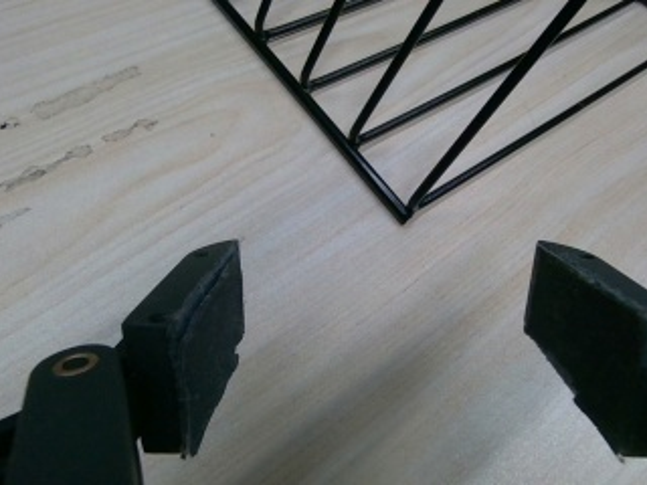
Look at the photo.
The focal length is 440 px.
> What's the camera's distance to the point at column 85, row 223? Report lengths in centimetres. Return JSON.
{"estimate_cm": 14.3}
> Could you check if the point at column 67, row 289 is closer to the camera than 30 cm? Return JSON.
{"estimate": true}
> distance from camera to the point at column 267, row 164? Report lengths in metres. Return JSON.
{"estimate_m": 0.157}
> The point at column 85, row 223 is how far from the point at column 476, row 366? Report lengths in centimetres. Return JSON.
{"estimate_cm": 13.0}
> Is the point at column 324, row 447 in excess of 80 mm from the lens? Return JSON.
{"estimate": true}
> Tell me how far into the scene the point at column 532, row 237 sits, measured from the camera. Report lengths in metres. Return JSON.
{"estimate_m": 0.151}
